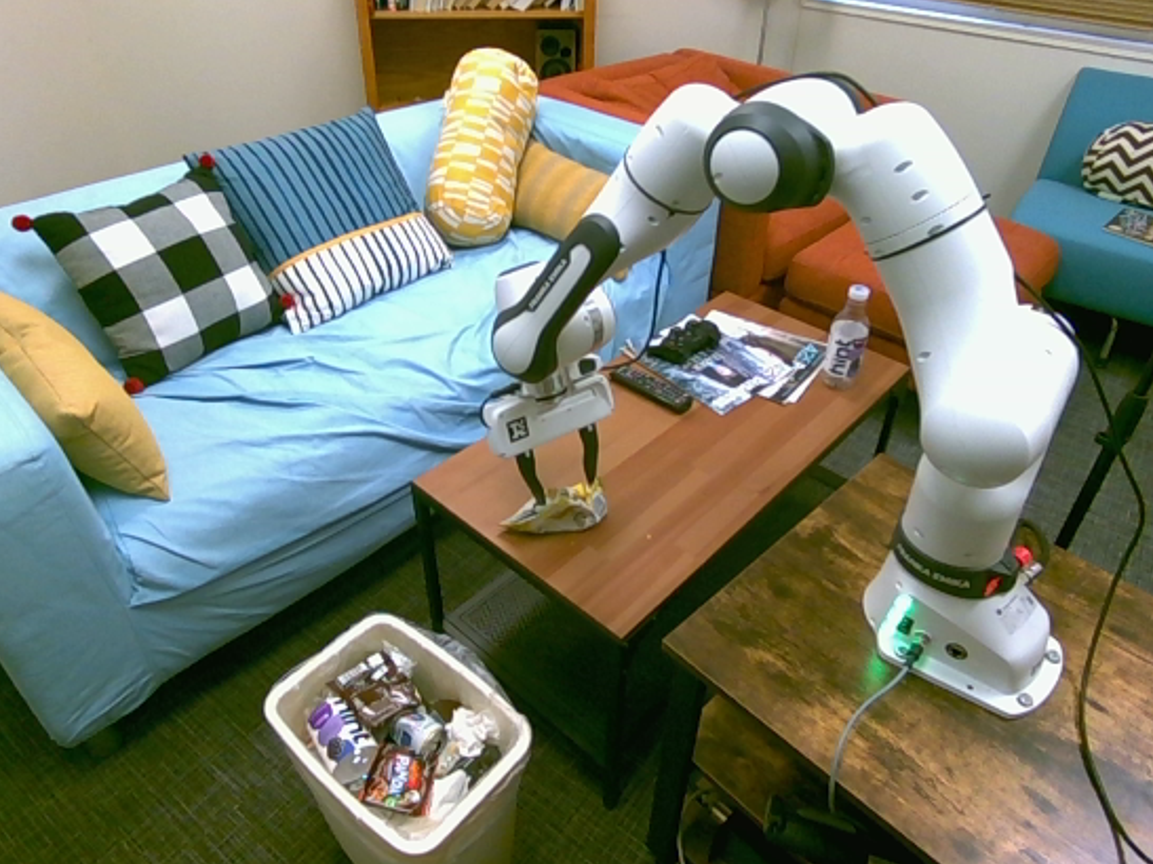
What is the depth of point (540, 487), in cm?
122.1
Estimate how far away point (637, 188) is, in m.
0.906
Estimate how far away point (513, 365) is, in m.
1.033
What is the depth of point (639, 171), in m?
0.903
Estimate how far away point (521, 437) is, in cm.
118.2
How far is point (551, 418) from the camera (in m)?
1.202
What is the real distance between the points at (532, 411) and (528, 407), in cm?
1.1
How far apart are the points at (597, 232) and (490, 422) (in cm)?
35.8
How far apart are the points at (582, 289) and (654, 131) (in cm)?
18.9
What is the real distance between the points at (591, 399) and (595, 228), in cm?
36.5
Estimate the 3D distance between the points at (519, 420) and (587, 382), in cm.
11.4
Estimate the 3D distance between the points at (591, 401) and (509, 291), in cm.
21.6
